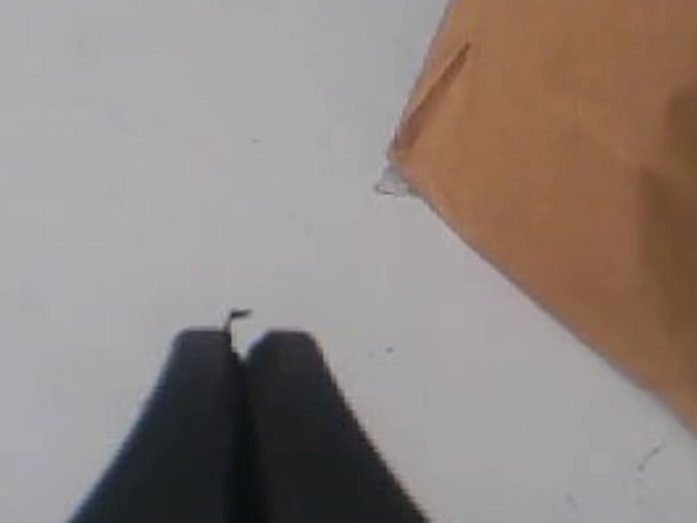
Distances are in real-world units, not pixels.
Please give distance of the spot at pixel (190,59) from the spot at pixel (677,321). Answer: 20.2 cm
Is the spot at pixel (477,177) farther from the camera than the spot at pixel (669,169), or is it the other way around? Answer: the spot at pixel (477,177)
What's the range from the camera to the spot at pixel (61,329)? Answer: 35.3 cm
